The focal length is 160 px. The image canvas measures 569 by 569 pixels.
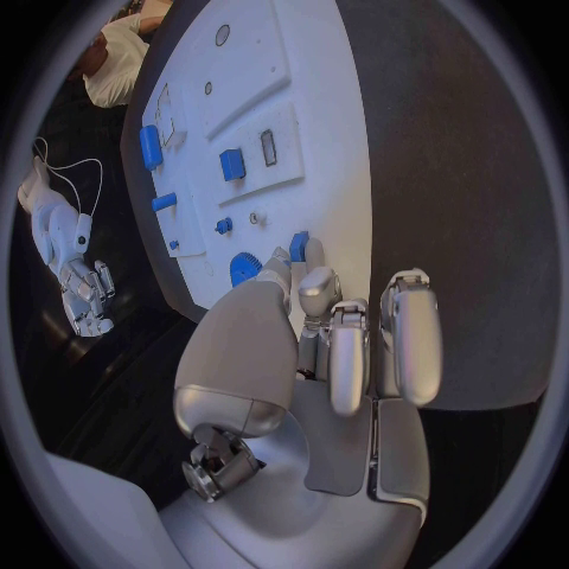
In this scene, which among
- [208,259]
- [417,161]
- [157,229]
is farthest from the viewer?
[157,229]

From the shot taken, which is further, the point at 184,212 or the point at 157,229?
the point at 157,229

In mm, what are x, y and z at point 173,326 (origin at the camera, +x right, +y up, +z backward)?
(-725, -207, -864)

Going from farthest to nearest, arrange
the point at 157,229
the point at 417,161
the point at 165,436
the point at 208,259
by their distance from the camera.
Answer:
the point at 165,436 → the point at 157,229 → the point at 208,259 → the point at 417,161

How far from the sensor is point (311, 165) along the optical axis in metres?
0.116

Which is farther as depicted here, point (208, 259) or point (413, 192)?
point (208, 259)

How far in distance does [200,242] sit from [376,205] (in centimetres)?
23.3

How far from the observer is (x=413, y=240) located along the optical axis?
0.102 meters

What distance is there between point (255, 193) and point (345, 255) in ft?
0.329

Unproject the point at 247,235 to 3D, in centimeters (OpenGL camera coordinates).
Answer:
(-4.7, 4.7, -18.0)

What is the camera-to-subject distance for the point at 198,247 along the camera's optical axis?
0.743 ft

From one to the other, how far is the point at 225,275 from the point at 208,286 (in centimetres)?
6.8

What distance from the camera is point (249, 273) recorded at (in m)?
0.182

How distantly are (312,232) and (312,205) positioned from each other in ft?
0.065

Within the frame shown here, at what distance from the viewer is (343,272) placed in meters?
0.141

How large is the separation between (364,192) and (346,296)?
0.078 metres

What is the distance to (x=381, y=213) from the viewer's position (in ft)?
0.354

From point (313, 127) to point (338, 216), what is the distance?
0.202ft

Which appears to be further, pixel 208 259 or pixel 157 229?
pixel 157 229

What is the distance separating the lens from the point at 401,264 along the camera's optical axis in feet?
0.374

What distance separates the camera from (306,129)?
10.5cm

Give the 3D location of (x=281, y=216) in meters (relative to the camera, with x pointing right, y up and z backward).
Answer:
(-0.006, 0.054, -0.149)

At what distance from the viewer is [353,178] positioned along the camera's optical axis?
0.106m
